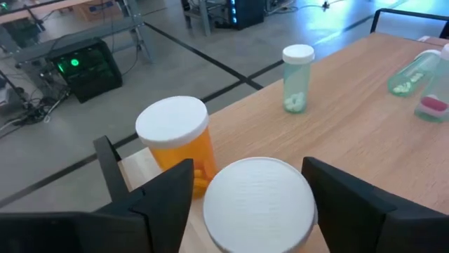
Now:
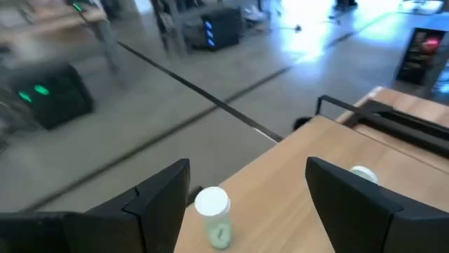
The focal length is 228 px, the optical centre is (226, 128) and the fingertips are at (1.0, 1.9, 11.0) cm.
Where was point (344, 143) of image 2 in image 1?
[401, 50]
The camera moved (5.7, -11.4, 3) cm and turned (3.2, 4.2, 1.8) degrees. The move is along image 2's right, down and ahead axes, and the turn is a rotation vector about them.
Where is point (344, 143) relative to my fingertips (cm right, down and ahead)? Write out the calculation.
In image 1: (401, 50)
Lens distortion: small
Corrected for the turn = (401, 50) rotated by (-3.2, -4.2, -1.8) degrees = (371, 63)
Disparity in y = 63 - 143 = -80 px
Pixels from centre = 63 - 128 = -65 px
Depth = (focal length * move down - pixels from centre * move ahead) / disparity = (228 * (-11.4) - (-65) * 3) / (-80) = (-2599.2 - (-195)) / (-80) = -2404.2 / (-80) = 30.1 cm
Right of the camera = (x - centre x) * depth / focal length = (344 - 226) * 30.1 / 228 = 15.6 cm
Down from the camera = (y - centre y) * depth / focal length = (143 - 128) * 30.1 / 228 = 2.0 cm
Offset = (right, down, depth) - fingertips = (15.6, 2.0, 30.1) - (1.0, 1.9, 11.0) = (14.6, 0.1, 19.1) cm
Is that point where the fingertips would close? no
